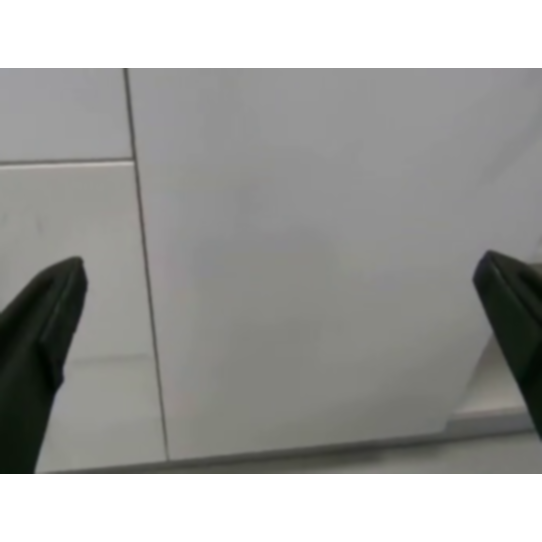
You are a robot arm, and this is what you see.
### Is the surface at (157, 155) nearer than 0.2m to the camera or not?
no

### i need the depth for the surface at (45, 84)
0.357m

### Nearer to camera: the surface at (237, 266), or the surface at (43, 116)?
the surface at (43, 116)

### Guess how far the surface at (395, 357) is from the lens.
0.592m

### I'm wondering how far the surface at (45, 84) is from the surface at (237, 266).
0.212m

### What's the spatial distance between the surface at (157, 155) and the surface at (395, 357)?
0.353m

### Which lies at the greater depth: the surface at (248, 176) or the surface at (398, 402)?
the surface at (398, 402)

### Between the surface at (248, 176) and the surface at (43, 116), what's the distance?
0.158m

